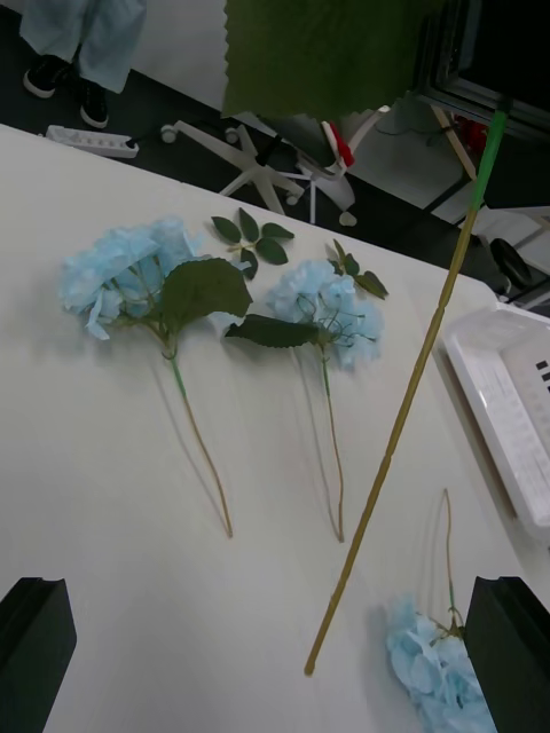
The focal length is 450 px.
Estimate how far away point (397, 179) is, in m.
2.909
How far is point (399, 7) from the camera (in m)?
0.161
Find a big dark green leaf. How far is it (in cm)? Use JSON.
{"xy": [258, 329], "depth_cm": 48.1}
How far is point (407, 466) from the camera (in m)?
0.589
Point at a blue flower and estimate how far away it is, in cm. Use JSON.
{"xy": [320, 293], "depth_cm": 51.5}
